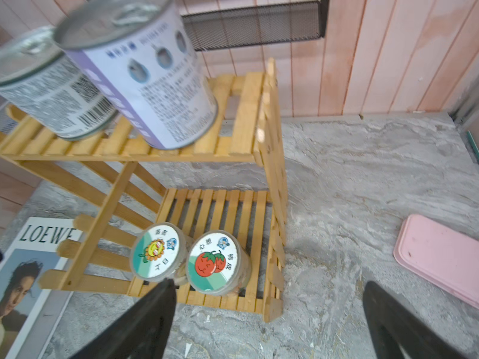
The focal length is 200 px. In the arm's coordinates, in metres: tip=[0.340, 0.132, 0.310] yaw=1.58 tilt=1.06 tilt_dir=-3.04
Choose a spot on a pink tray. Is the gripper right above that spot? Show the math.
Pink tray: pixel (477, 280)
Going straight down, the gripper lands at: (295, 312)
Gap right in the picture ≈ 0.280 m
Gap up in the picture ≈ 0.041 m
Picture right, in the arm's axes = (cos(yaw), sin(yaw)) = (cos(1.58), sin(1.58)) = (-0.009, 1.000)
Picture up, in the arm's axes = (-sin(yaw), cos(yaw)) = (-1.000, -0.009)
Move = gap right * picture right + gap up * picture up = 0.280 * (-0.009, 1.000) + 0.041 * (-1.000, -0.009) = (-0.044, 0.280) m
Goal = tip + move = (0.340, 0.132) + (-0.044, 0.280) = (0.296, 0.412) m
Length of the move = sqrt((-0.044)^2 + 0.280^2) = 0.283 m
Lined up (within 0.02 m)? 0.283 >= 0.02, so no
